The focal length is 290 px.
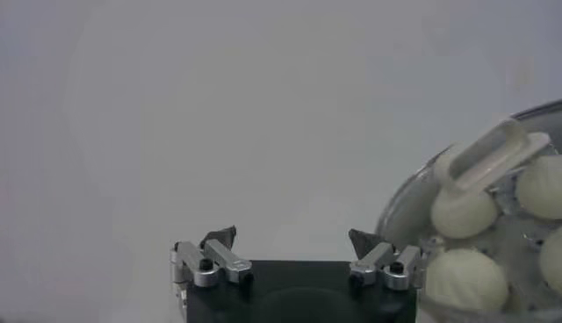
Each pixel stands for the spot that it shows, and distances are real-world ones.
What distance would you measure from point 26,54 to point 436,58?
81.4 centimetres

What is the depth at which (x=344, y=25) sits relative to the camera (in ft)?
1.861

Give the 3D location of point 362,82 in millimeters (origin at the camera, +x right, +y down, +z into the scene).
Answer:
(163, -164, 587)

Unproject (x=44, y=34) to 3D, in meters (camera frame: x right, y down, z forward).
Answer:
(-0.470, -0.252, 0.564)

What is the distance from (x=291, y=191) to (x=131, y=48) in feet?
1.464

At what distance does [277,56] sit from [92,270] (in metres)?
0.621

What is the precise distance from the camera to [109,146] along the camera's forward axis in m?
0.603

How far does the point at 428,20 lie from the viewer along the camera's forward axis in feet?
1.860

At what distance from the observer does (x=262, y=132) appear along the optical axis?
61.1 cm

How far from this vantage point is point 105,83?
585 mm

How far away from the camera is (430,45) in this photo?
1.892ft

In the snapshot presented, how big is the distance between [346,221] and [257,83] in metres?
0.359

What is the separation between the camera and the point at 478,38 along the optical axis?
579 mm

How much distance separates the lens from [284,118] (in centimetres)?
60.2

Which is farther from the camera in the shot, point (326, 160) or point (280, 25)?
point (326, 160)

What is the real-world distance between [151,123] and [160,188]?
0.457ft

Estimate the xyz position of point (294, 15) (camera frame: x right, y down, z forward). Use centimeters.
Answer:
(2.4, -29.1, 57.0)

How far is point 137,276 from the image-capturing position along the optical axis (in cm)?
65.0

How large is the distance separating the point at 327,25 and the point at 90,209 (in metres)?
0.631

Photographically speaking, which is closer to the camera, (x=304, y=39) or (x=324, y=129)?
(x=304, y=39)
